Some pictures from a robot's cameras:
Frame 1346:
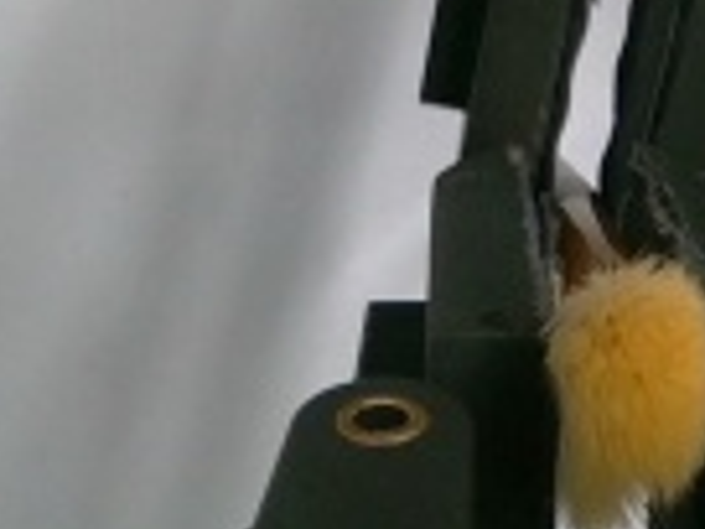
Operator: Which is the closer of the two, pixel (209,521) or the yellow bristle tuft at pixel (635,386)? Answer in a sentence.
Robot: In this photo, of pixel (209,521) and the yellow bristle tuft at pixel (635,386), the one closer to the camera is the yellow bristle tuft at pixel (635,386).
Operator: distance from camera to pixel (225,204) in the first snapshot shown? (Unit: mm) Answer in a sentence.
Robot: The range from the camera to pixel (225,204) in the first snapshot shown is 242 millimetres.
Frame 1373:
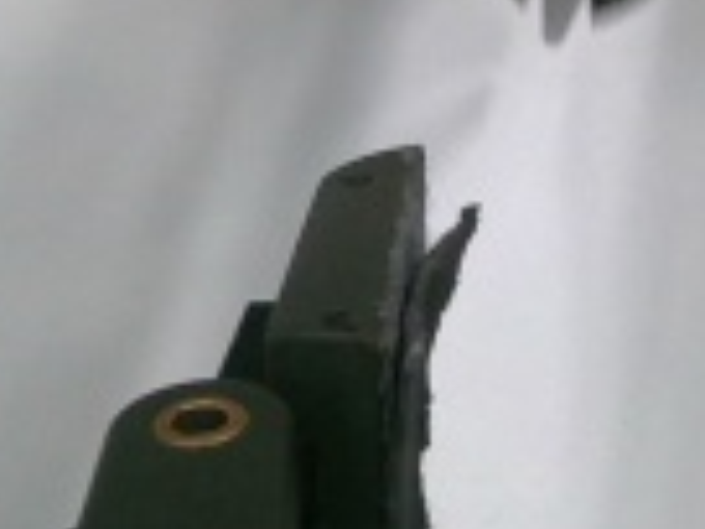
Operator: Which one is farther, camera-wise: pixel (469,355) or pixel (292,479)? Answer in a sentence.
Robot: Measured from the camera, the farther of pixel (469,355) and pixel (292,479) is pixel (469,355).
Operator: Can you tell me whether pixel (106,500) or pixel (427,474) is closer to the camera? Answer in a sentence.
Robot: Comparing pixel (106,500) with pixel (427,474), the nearer to the camera is pixel (106,500).
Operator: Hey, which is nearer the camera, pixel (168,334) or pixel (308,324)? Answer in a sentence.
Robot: Between pixel (308,324) and pixel (168,334), the nearer to the camera turns out to be pixel (308,324).
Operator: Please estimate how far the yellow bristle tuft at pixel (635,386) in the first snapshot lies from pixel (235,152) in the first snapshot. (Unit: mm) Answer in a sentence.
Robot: The segment joining the yellow bristle tuft at pixel (635,386) in the first snapshot and pixel (235,152) in the first snapshot has a length of 181 millimetres.
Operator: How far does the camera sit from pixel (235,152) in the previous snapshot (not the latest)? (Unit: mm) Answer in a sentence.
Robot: Measured from the camera, pixel (235,152) in the previous snapshot (not the latest) is 245 millimetres away.
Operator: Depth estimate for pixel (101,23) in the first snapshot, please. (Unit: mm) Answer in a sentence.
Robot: Seen from the camera, pixel (101,23) in the first snapshot lies at a depth of 254 millimetres.
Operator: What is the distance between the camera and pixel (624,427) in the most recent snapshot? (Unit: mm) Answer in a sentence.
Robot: In camera coordinates, pixel (624,427) in the most recent snapshot has a depth of 229 millimetres.
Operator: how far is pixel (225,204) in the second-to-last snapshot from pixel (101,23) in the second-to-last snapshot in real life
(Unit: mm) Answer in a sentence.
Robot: Pixel (101,23) in the second-to-last snapshot and pixel (225,204) in the second-to-last snapshot sit about 51 millimetres from each other.
